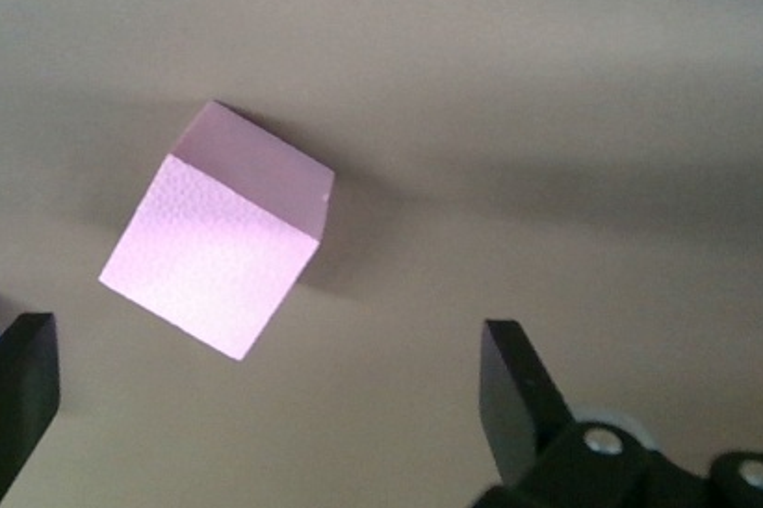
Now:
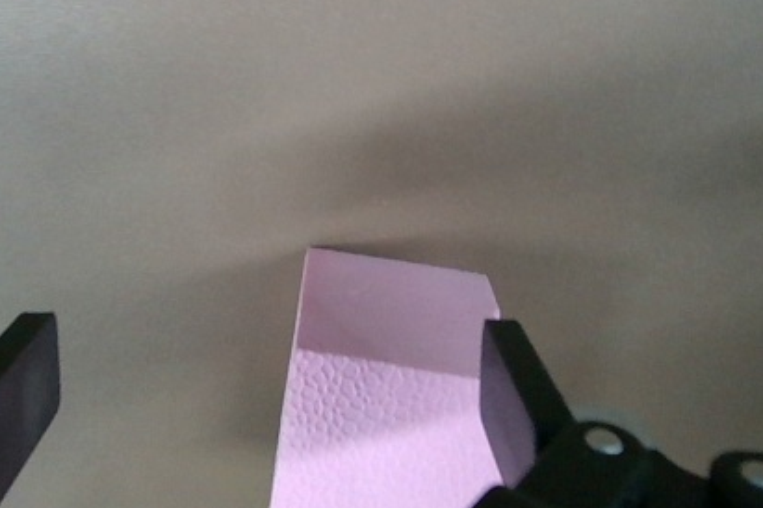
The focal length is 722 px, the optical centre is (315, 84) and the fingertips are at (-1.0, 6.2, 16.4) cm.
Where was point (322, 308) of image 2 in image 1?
[201, 138]
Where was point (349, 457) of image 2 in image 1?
[178, 243]
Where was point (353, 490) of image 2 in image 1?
[172, 268]
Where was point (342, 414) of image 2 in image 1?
[183, 211]
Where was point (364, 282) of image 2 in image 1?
[240, 137]
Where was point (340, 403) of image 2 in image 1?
[185, 203]
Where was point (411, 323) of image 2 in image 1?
[259, 172]
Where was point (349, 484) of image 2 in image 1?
[171, 263]
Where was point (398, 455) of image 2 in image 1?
[212, 257]
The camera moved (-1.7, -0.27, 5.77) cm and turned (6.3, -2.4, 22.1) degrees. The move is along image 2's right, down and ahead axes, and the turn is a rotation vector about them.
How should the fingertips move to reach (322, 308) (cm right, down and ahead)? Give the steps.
Same point in image 1: (201, 138)
Lens distortion: small
With the camera's turn undone = (201, 138) rotated by (-6.3, 2.4, -22.1) degrees = (274, 250)
Shift in y = 250 - 308 = -58 px
Pixels from centre = 250 - 84 = 166 px
Depth = (focal length × move down - pixels from centre × move ahead) / shift = (722 × (-0.27) - 166 × 5.77) / (-58) = (-194.94 - 957.82) / (-58) = -1152.76 / (-58) = 19.9 cm
Right of the camera = (x - centre x) × depth / focal length = (322 - 315) × 19.9 / 722 = 0.2 cm
Down from the camera = (y - centre y) × depth / focal length = (308 - 84) × 19.9 / 722 = 6.2 cm
Offset = (right, down, depth) - fingertips = (0.2, 6.2, 19.9) - (-1.0, 6.2, 16.4) = (1.2, 0.0, 3.5) cm
Is that point where the fingertips would close? no
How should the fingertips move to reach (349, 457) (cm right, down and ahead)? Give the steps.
Same point in image 1: (178, 243)
Lens distortion: small
With the camera's turn undone = (178, 243) rotated by (-6.3, 2.4, -22.1) degrees = (291, 361)
Shift in y = 361 - 457 = -96 px
Pixels from centre = 361 - 84 = 277 px
Depth = (focal length × move down - pixels from centre × move ahead) / shift = (722 × (-0.27) - 277 × 5.77) / (-96) = (-194.94 - 1598.29) / (-96) = -1793.23 / (-96) = 18.7 cm
Right of the camera = (x - centre x) × depth / focal length = (349 - 315) × 18.7 / 722 = 0.9 cm
Down from the camera = (y - centre y) × depth / focal length = (457 - 84) × 18.7 / 722 = 9.7 cm
Offset = (right, down, depth) - fingertips = (0.9, 9.7, 18.7) - (-1.0, 6.2, 16.4) = (1.9, 3.5, 2.3) cm
Is that point where the fingertips would close? no
